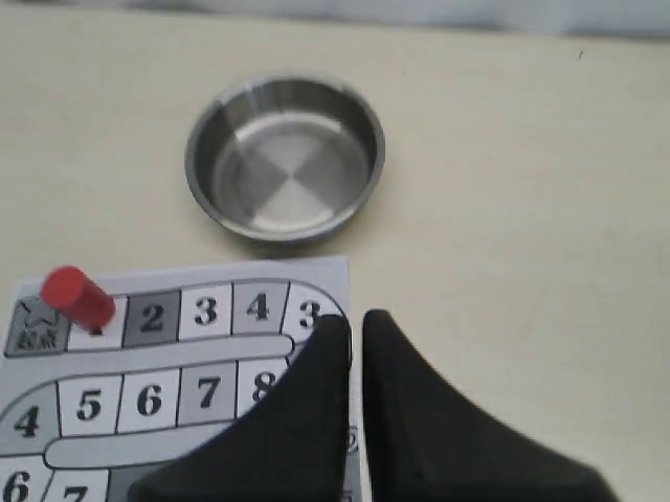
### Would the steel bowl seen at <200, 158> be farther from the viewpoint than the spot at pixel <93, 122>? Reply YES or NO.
NO

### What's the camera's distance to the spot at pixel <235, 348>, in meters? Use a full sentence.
The spot at pixel <235, 348> lies at roughly 0.429 meters from the camera.

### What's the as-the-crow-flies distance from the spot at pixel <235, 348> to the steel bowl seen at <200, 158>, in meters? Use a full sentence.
The Euclidean distance from the spot at pixel <235, 348> to the steel bowl seen at <200, 158> measures 0.176 meters.

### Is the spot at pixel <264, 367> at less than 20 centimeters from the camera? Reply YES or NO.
NO

